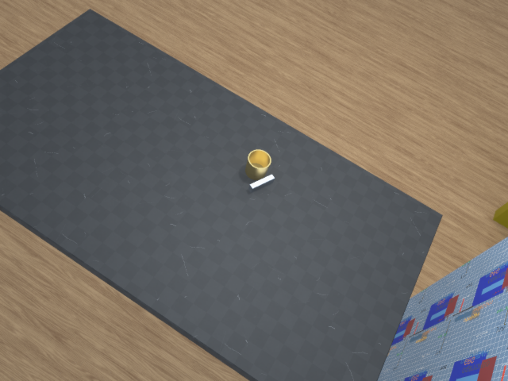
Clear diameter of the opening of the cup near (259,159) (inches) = 1.7
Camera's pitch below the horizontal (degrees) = 58
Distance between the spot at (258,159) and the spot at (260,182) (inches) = 2.3
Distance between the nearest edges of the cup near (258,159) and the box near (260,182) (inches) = 0.3
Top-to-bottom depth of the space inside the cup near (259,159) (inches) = 1.7
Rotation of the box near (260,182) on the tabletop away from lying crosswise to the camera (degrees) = 33
